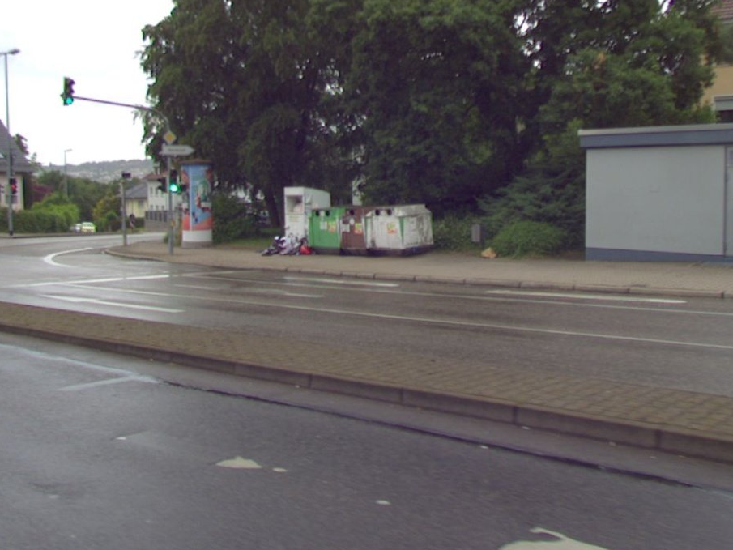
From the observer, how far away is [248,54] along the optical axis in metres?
31.4

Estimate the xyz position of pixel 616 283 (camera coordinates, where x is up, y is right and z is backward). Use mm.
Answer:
(-156, 5084, -16690)

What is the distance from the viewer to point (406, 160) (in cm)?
2586

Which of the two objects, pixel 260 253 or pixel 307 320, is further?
pixel 260 253

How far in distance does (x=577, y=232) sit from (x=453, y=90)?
18.4ft

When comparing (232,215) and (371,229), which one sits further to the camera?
(232,215)

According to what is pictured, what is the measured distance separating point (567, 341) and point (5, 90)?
43561 millimetres

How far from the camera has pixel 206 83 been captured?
32.8 m

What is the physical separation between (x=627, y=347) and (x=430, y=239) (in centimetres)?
1608

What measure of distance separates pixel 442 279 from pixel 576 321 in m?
7.96

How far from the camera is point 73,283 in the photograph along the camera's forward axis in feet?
63.2

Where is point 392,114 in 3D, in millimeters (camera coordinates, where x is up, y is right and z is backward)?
(5713, 949, -29351)

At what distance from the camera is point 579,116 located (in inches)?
986

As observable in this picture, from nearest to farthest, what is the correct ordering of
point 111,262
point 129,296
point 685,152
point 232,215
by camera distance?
point 129,296 → point 685,152 → point 111,262 → point 232,215

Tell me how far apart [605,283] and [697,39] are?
1133 centimetres

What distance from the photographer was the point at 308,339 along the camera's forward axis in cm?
997

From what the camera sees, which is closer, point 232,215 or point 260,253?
point 260,253

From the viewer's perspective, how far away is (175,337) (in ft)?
30.1

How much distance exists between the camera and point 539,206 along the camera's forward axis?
24.1 metres

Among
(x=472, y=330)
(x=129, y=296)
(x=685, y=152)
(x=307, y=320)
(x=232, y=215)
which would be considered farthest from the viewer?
(x=232, y=215)

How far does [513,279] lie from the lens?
59.7 feet

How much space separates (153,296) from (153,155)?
20108mm

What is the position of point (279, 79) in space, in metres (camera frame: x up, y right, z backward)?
(7.78, -3.55, -32.53)
